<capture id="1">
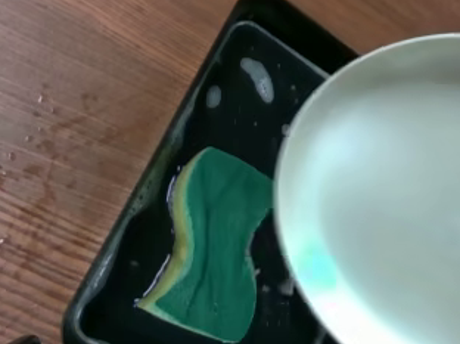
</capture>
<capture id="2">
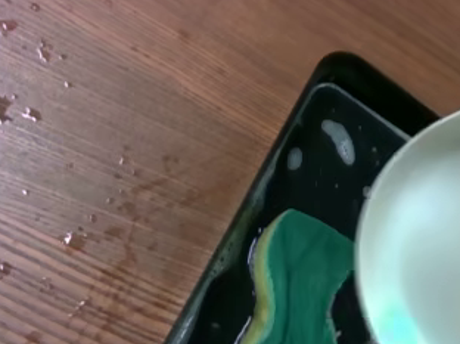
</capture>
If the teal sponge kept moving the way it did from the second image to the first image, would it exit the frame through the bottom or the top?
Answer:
the top
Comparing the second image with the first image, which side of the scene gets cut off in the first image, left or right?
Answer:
left
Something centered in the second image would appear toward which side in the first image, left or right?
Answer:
left
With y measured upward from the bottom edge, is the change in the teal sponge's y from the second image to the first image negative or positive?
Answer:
positive
